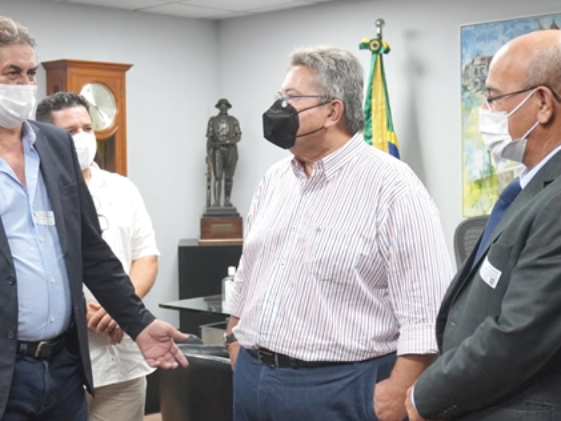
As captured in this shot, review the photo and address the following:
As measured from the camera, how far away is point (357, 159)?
6.63 ft

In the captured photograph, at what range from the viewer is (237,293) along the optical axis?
225cm

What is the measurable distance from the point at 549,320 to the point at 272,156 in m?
5.16

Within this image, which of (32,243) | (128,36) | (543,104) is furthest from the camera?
(128,36)

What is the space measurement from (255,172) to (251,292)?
15.2 ft

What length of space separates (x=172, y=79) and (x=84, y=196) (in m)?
4.56

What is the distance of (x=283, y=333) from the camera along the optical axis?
6.39ft

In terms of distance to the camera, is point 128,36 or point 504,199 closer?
point 504,199

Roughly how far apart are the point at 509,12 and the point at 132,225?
3270 millimetres

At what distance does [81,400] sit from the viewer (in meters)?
2.06

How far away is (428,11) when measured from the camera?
18.4ft

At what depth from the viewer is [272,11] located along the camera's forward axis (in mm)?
6457

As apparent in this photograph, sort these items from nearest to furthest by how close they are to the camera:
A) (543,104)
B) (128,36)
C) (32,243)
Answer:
1. (543,104)
2. (32,243)
3. (128,36)

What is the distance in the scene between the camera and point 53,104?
9.17 ft

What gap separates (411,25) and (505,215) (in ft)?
14.0

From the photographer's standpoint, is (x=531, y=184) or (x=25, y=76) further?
(x=25, y=76)

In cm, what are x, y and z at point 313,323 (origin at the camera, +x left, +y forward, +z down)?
(-7, 192, 25)

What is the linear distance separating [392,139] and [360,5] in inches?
40.6

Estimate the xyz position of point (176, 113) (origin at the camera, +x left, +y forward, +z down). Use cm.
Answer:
(78, 661, -73)

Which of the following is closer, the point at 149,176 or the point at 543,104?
the point at 543,104

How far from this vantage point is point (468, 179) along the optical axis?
215 inches

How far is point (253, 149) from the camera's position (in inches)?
263

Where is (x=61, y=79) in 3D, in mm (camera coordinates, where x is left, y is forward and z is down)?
(1370, 5500, -823)
